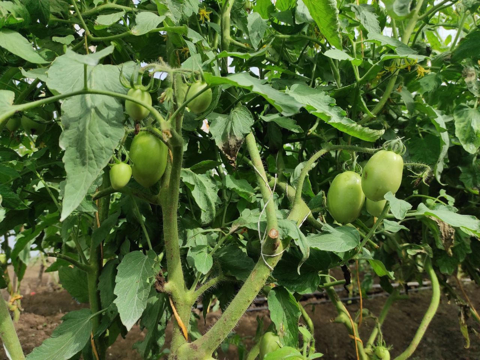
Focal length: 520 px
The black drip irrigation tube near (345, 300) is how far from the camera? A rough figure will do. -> Its depth is about 151 cm.
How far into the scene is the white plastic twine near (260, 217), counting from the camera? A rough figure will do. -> Looks like 60 cm.
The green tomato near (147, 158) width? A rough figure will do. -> 4 cm, roughly.
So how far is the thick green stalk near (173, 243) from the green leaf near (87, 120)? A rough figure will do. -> It comes to 17 cm.
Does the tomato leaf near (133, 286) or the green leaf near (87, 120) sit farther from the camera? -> The tomato leaf, by depth.
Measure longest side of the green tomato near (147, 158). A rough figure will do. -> That's around 6 cm.
